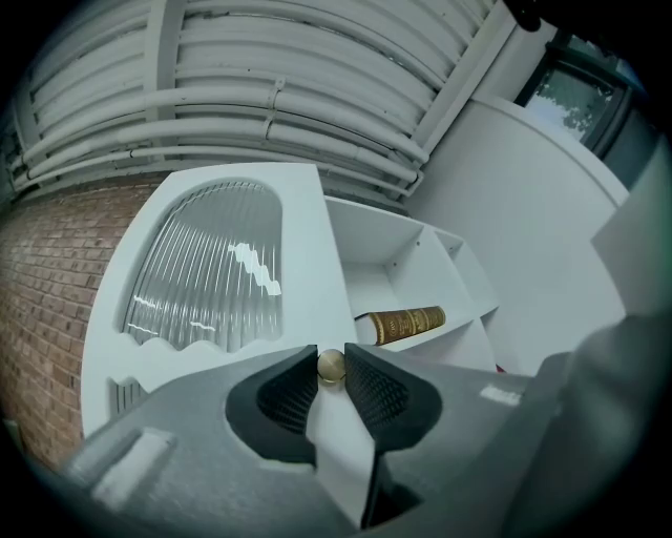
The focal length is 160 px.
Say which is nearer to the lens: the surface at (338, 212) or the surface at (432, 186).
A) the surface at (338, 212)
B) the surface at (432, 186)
A
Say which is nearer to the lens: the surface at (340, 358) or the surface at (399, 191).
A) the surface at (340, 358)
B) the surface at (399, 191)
A
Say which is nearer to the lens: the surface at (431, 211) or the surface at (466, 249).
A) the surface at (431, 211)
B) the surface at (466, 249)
B
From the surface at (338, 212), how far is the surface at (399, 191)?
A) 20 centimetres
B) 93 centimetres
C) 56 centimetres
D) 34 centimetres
B
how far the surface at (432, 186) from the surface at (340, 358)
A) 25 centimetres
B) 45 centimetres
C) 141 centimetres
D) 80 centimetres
C
